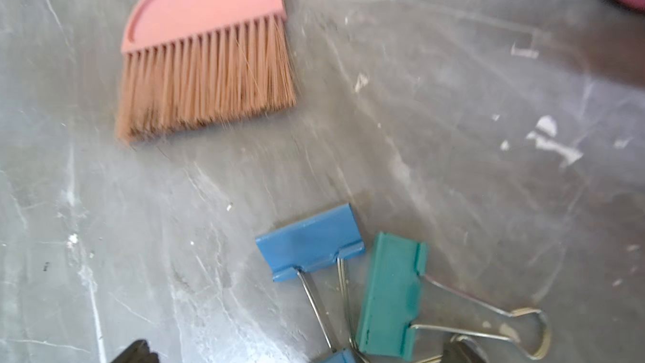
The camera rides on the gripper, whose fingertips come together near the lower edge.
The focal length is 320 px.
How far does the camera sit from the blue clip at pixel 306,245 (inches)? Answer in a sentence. The distance between the camera and the blue clip at pixel 306,245 comes out to 6.6 inches.
